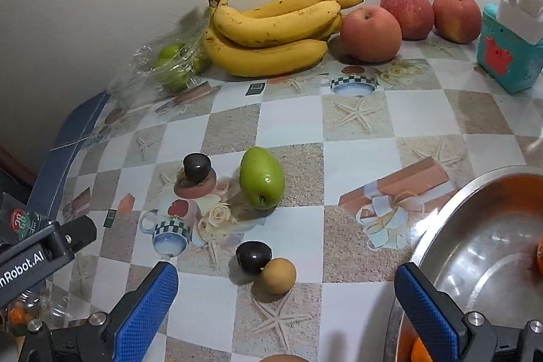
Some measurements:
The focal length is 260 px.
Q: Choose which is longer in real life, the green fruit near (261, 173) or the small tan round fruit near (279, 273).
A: green fruit
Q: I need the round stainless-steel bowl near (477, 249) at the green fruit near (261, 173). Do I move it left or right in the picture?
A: left
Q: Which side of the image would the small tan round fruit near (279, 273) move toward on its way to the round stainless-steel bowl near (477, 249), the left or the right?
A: right
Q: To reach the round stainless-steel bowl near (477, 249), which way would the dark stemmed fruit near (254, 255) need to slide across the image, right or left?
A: right
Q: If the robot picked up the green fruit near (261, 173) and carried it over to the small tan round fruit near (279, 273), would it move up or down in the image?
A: down
